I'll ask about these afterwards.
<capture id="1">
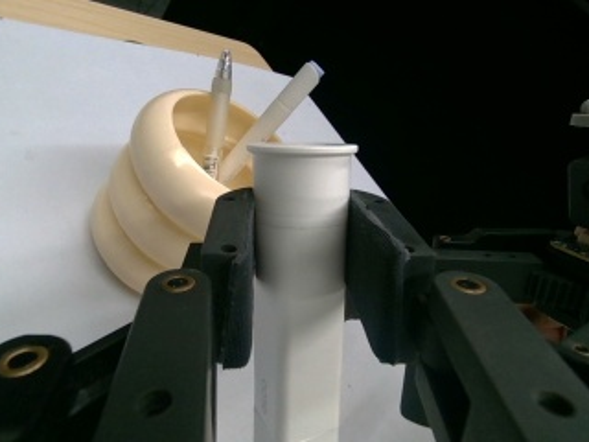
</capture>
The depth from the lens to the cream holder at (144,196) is 19.7 centimetres.
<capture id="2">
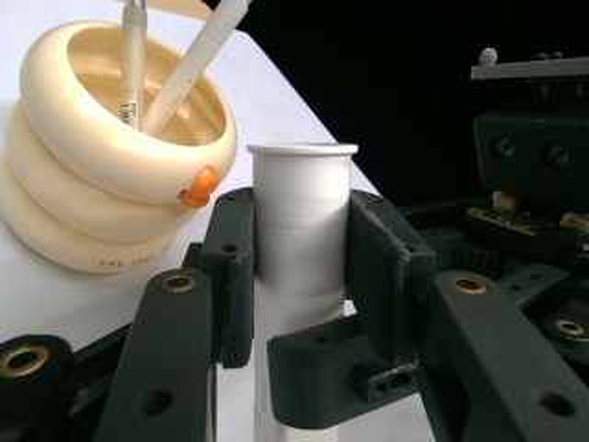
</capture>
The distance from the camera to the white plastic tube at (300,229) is 9.1 centimetres.
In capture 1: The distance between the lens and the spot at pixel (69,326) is 20.0 centimetres.
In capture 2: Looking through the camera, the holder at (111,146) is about 14.8 centimetres away.
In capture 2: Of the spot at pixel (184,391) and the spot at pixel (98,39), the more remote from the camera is the spot at pixel (98,39).
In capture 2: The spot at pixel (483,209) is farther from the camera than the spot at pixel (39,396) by 11.3 centimetres.
